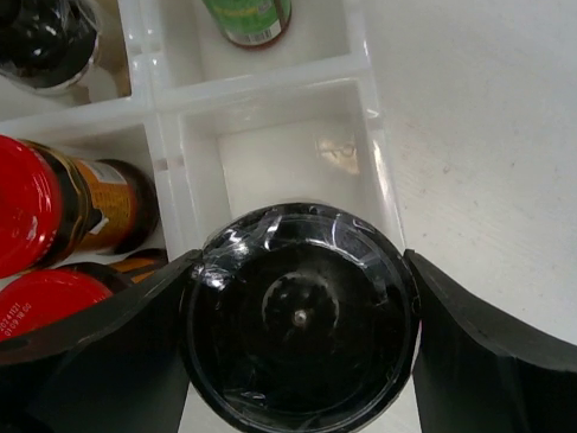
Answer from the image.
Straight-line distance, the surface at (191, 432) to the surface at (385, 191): 0.232 m.
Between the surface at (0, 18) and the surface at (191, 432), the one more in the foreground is the surface at (0, 18).
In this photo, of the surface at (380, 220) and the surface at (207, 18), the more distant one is the surface at (207, 18).
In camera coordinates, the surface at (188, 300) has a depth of 0.122 m.
